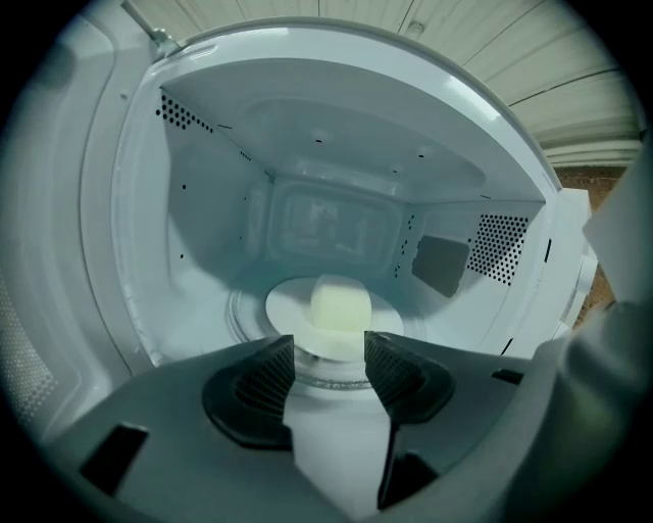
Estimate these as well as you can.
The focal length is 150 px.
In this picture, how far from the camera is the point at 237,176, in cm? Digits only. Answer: 16.7
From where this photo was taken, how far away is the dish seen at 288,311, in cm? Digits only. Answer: 14.3
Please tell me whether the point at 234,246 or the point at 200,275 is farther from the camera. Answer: point at 234,246
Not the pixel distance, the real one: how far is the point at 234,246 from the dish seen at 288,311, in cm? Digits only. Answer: 14.7
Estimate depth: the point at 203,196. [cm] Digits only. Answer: 12.2
